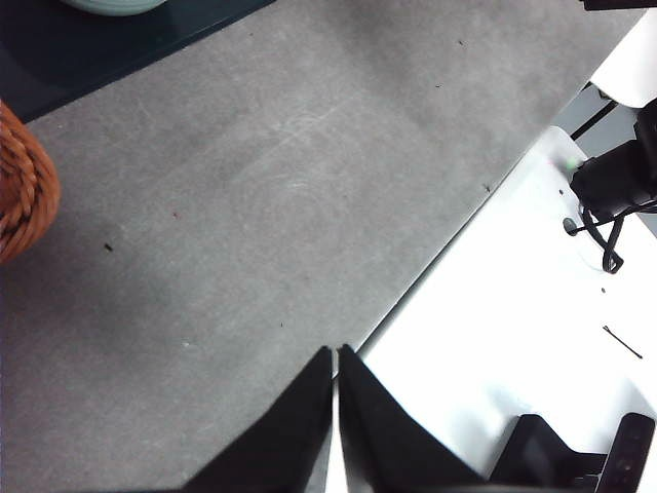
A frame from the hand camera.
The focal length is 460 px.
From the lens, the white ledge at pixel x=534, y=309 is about 16.2 inches away.
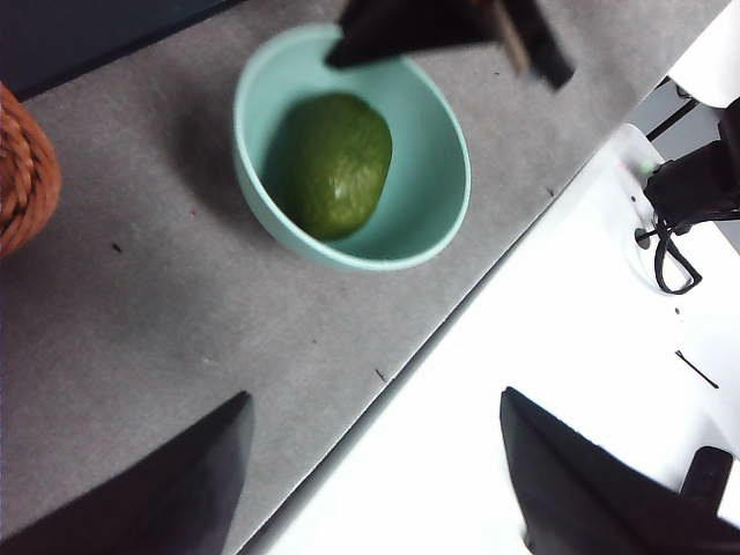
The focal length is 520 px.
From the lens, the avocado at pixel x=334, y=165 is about 10.4 inches away.
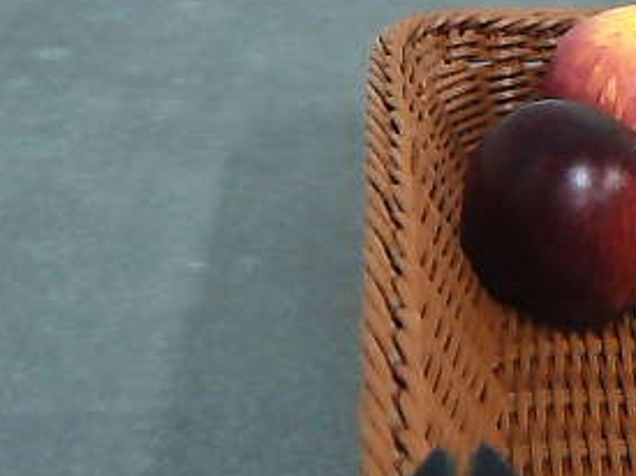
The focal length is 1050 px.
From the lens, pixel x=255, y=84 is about 19.4 inches away.
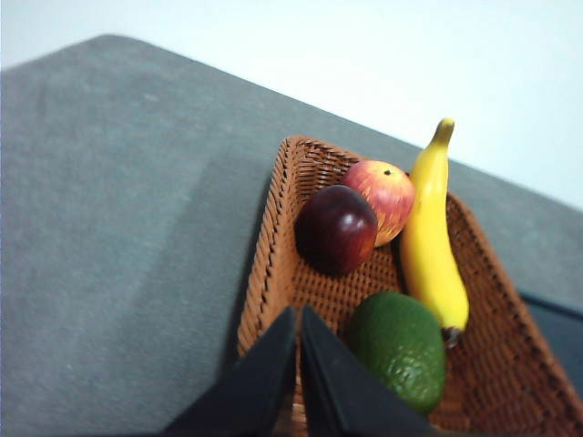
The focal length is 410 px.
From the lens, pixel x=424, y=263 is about 13.0 inches away.
